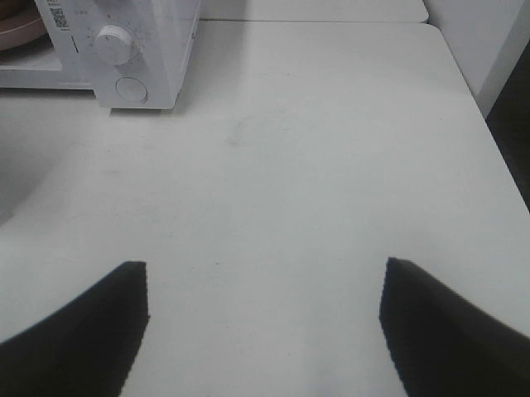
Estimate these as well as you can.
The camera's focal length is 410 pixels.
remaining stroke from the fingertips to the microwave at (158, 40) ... 0.369 metres
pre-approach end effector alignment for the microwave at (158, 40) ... 0.106 metres to the left; 0.055 metres up
